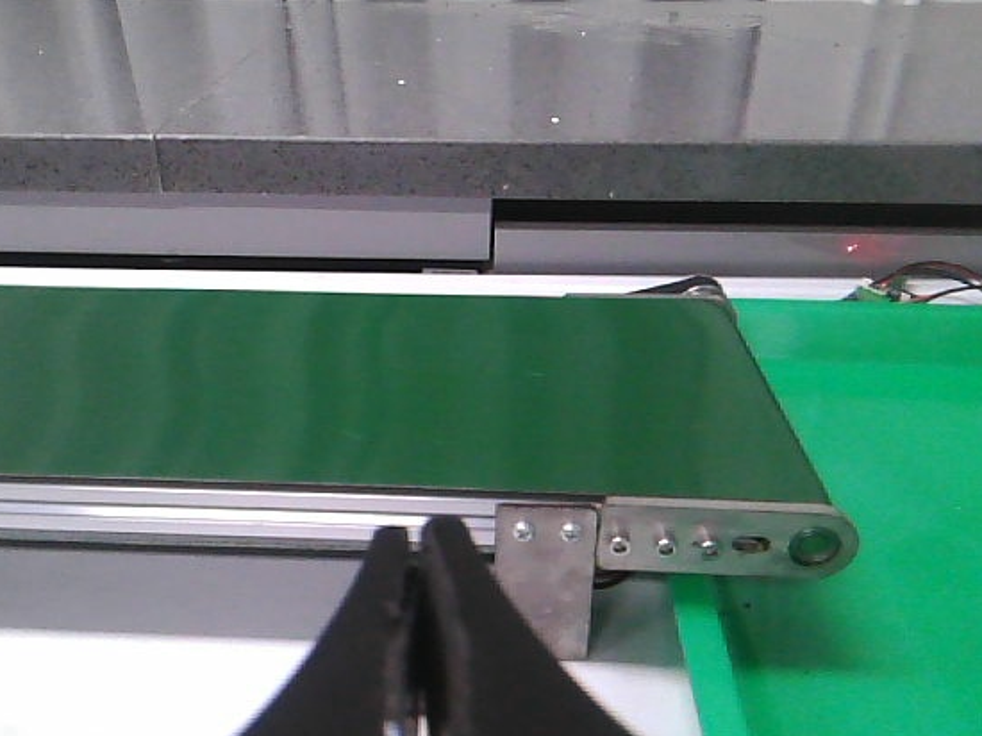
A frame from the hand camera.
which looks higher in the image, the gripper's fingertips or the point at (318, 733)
the gripper's fingertips
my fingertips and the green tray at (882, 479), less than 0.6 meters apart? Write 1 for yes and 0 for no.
1
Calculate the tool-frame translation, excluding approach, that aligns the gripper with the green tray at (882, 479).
0.212 meters right / 0.129 meters down
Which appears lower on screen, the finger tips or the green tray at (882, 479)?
the finger tips
